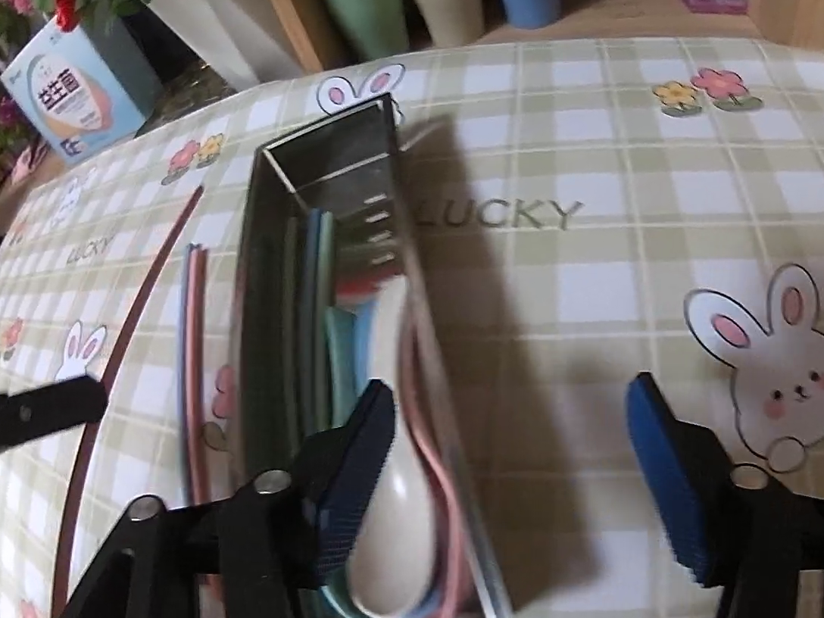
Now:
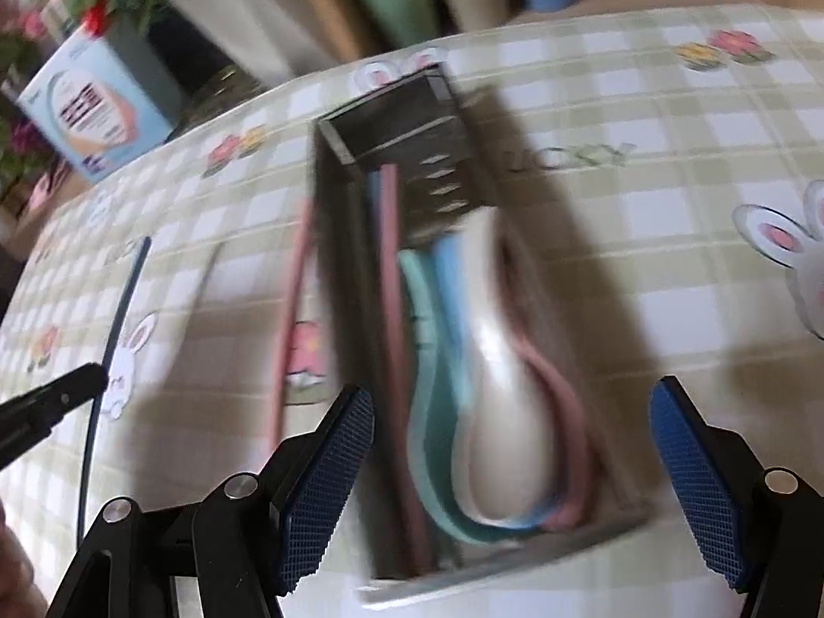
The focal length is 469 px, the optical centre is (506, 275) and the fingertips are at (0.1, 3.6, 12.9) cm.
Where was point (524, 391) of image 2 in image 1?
[415, 481]
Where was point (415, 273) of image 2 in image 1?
[333, 332]
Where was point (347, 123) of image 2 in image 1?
[289, 151]
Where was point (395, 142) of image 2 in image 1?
[341, 173]
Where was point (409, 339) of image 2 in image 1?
[324, 403]
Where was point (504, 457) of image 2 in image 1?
[392, 546]
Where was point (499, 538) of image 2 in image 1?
out of view
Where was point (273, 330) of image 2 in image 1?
[204, 367]
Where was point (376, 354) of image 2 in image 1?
[291, 413]
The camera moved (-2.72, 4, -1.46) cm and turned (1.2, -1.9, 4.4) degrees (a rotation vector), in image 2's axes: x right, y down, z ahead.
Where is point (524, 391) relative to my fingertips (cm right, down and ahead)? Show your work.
Same point in image 1: (415, 481)
Lens distortion: too large to triangulate
Estimated depth ≈ 16.8 cm
Right of the camera = (x - centre x) · depth / focal length = (524 - 506) · 16.8 / 469 = 0.6 cm
Down from the camera = (y - centre y) · depth / focal length = (391 - 275) · 16.8 / 469 = 4.2 cm
Offset = (right, down, depth) - fingertips = (0.6, 4.2, 16.8) - (0.1, 3.6, 12.9) = (0.5, 0.6, 3.9) cm
Between the fingers? no
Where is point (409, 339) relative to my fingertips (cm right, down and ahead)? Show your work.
Same point in image 1: (324, 403)
Lens distortion: too large to triangulate
Estimated depth ≈ 20.5 cm
Right of the camera = (x - centre x) · depth / focal length = (409 - 506) · 20.5 / 469 = -4.2 cm
Down from the camera = (y - centre y) · depth / focal length = (339 - 275) · 20.5 / 469 = 2.8 cm
Offset = (right, down, depth) - fingertips = (-4.2, 2.8, 20.5) - (0.1, 3.6, 12.9) = (-4.3, -0.8, 7.6) cm
Between the fingers? no
